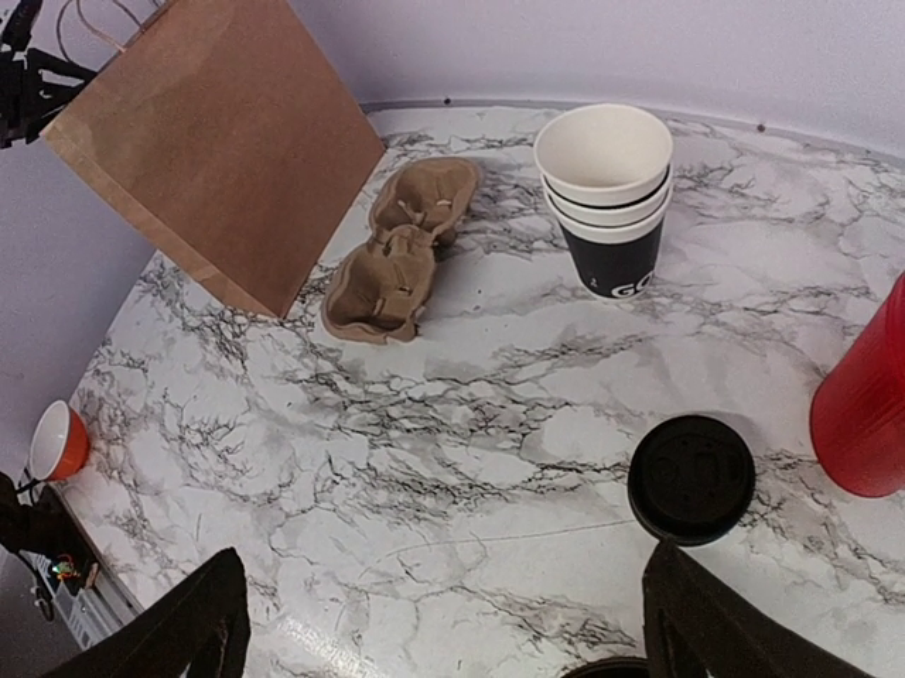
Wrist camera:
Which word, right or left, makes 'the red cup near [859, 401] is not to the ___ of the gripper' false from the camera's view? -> right
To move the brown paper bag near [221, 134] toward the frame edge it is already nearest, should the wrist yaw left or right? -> right
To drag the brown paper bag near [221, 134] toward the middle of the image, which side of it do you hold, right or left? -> right
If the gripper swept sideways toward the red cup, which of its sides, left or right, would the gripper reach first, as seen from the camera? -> left
